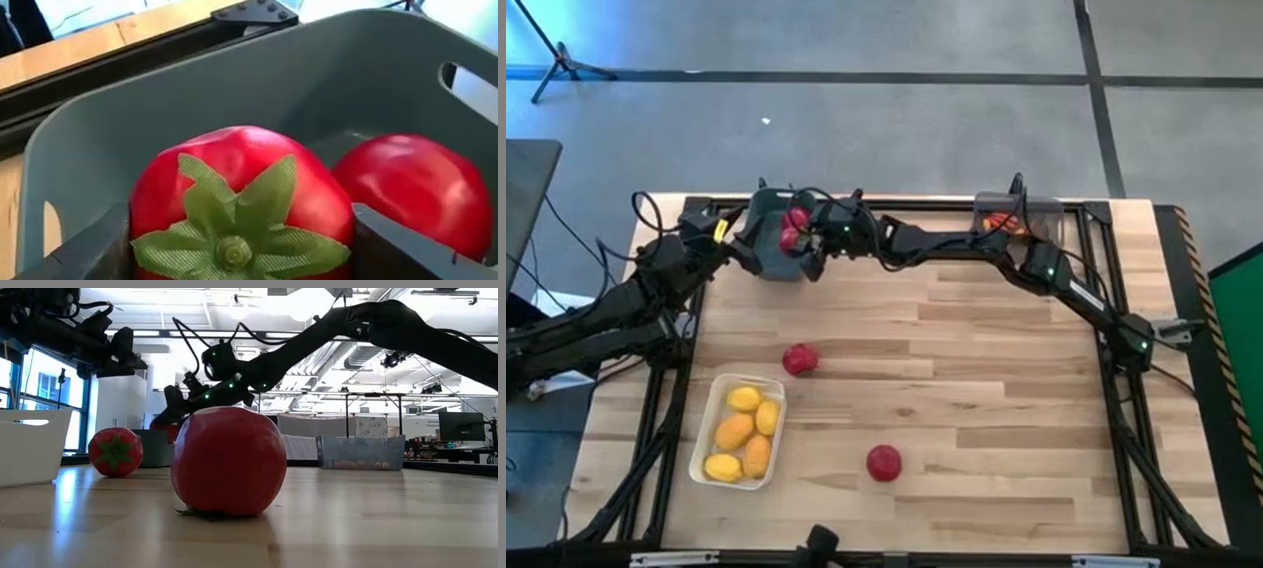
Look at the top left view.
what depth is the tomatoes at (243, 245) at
about 86 millimeters

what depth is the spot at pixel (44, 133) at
about 178 millimeters

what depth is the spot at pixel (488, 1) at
about 2211 millimeters

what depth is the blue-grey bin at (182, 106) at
about 218 millimeters

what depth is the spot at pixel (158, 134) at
about 221 millimeters

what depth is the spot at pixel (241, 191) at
about 90 millimeters

